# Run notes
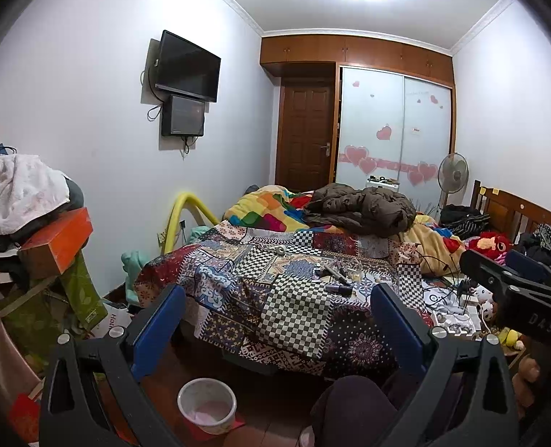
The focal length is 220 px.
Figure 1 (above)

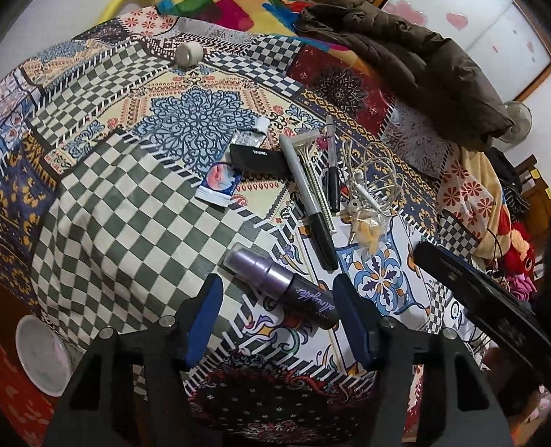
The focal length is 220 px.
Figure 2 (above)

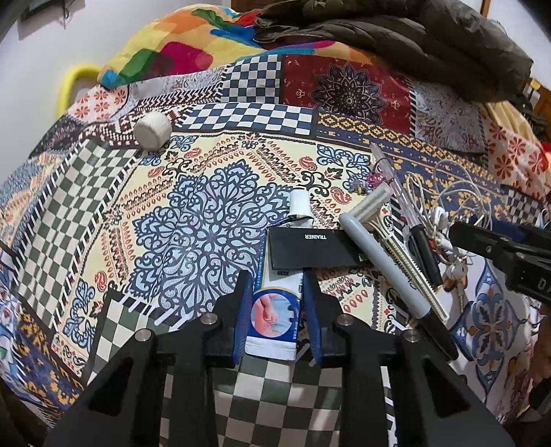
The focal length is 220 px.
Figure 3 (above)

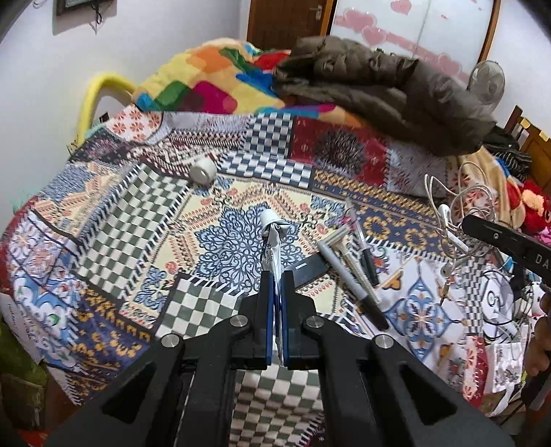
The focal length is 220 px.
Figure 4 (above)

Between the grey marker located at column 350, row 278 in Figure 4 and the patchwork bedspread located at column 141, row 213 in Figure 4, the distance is 28.3 cm.
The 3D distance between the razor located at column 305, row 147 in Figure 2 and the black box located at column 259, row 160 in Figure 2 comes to 5.5 cm.
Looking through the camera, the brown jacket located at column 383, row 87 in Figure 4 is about 34.5 cm away.
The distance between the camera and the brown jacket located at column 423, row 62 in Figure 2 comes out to 25.6 cm.
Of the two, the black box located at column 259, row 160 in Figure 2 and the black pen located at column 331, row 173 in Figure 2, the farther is the black pen.
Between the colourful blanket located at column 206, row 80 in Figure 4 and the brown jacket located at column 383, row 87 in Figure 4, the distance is 42.7 cm.
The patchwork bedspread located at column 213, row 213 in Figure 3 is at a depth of 15.0 cm.
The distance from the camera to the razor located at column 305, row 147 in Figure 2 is 21.0 cm.
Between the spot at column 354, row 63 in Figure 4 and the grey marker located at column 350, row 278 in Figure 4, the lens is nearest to the grey marker located at column 350, row 278 in Figure 4.
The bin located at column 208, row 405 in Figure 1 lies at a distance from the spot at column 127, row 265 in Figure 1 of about 79.7 cm.
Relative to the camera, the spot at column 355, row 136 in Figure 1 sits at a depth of 234.7 cm.
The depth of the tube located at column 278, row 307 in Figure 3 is 10.9 cm.
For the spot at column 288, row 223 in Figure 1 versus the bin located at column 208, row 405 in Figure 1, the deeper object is the spot at column 288, row 223 in Figure 1.
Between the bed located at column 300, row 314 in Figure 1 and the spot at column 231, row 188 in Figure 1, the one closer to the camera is the bed located at column 300, row 314 in Figure 1.
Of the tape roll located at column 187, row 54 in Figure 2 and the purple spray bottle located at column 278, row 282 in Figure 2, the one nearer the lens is the purple spray bottle.
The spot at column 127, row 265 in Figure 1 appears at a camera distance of 97.5 cm.
